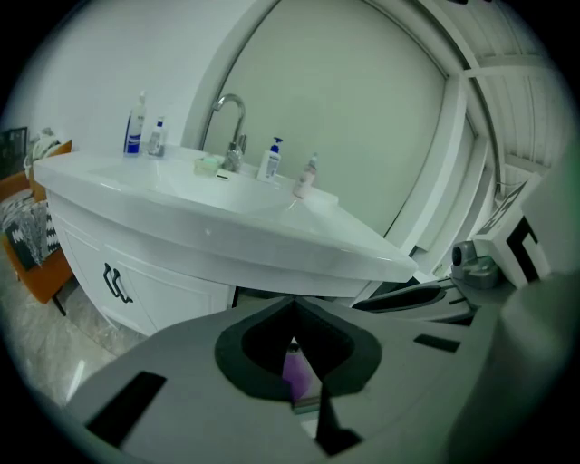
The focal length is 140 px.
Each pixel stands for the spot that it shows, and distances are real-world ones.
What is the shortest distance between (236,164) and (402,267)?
593 mm

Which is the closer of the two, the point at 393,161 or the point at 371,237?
the point at 371,237

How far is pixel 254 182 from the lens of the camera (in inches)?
18.83

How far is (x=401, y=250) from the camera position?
3.313 feet

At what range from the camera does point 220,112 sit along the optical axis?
0.536 metres

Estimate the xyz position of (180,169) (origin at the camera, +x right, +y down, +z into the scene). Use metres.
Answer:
(-0.399, -0.219, 0.390)

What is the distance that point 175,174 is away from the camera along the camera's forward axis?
0.387m

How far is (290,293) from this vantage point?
0.250 meters

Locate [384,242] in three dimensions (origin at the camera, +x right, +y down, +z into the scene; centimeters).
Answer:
(25.4, 3.2, 33.3)

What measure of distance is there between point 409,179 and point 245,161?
126.2 centimetres

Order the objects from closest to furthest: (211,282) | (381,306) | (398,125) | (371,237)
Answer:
(381,306) < (211,282) < (371,237) < (398,125)

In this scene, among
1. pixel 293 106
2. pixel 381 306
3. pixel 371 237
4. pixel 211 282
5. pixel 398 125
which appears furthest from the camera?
pixel 398 125

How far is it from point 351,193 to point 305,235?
0.869 meters

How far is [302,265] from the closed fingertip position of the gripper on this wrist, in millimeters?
61

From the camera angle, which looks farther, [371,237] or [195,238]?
[371,237]

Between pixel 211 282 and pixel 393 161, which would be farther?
pixel 393 161

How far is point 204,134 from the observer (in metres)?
0.566

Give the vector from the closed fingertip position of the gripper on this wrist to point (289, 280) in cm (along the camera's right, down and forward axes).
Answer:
(-1.2, 3.4, 12.0)

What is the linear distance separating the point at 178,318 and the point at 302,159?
0.869 m

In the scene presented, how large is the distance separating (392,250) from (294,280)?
0.812ft

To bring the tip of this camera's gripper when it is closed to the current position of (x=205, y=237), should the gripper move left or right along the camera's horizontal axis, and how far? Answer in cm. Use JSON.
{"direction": "left", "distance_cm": 10.0}

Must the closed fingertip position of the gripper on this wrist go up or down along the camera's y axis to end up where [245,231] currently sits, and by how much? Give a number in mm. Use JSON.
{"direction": "up", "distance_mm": 52}

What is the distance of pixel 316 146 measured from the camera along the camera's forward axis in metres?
0.709

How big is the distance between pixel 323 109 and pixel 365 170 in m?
0.474

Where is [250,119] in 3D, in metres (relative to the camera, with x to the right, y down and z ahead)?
(-0.215, -0.584, 0.584)

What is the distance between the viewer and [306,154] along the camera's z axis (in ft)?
2.376

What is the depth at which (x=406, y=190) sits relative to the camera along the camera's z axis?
95.3 centimetres
